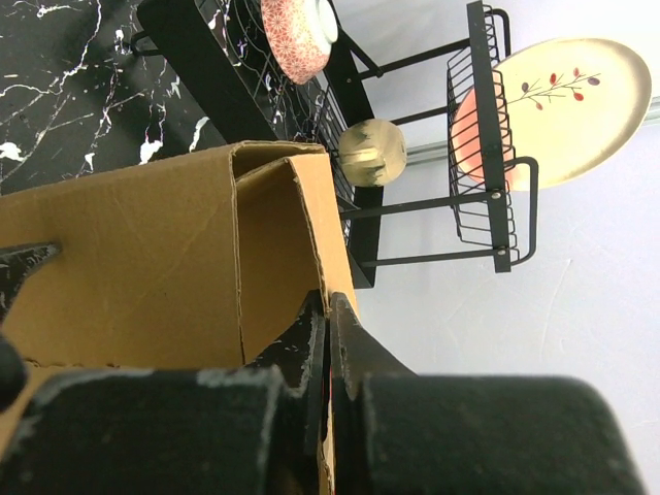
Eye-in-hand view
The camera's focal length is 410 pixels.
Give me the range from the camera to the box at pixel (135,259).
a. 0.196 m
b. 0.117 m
b
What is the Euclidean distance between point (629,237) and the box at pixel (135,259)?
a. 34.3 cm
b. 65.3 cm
b
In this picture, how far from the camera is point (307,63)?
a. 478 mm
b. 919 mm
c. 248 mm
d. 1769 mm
a
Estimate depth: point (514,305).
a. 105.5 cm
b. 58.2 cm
b
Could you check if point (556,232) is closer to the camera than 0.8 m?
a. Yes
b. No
a
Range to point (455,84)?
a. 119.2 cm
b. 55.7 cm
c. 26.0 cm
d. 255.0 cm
b
